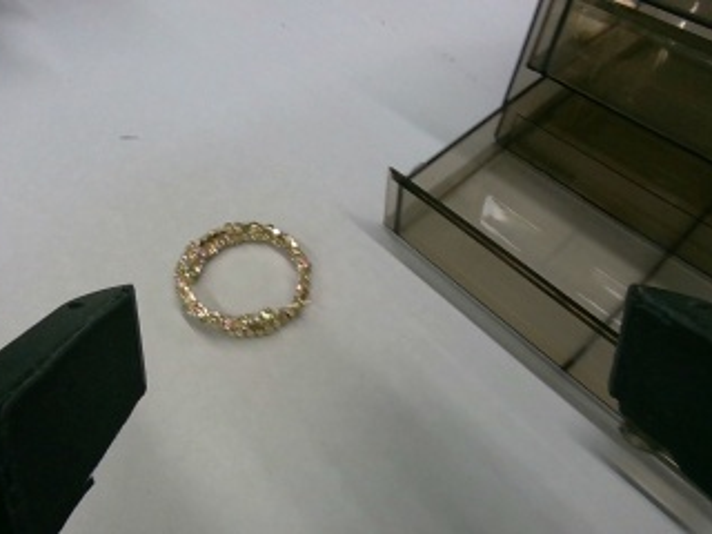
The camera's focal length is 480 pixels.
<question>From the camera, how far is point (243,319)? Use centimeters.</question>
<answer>Around 15.6 centimeters.</answer>
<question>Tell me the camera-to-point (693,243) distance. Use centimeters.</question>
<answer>Around 17.2 centimeters.</answer>
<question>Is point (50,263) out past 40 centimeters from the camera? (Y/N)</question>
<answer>N.</answer>
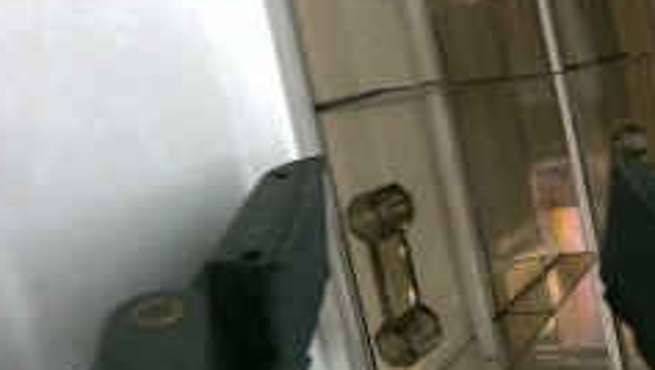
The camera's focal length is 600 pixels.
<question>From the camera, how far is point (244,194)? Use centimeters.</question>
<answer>Around 11.0 centimeters.</answer>
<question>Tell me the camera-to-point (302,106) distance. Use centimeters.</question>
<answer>Around 12.7 centimeters.</answer>
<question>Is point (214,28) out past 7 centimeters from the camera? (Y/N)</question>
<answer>Y.</answer>
